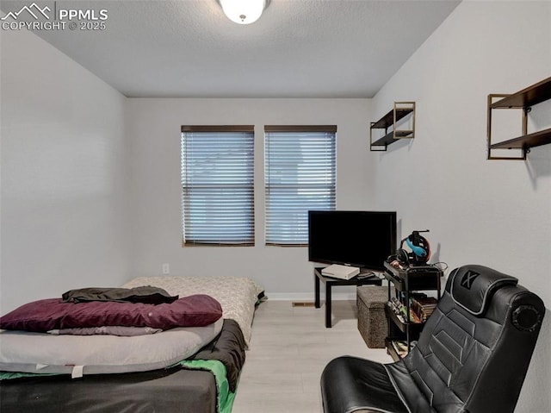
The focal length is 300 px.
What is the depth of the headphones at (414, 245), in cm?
226.2
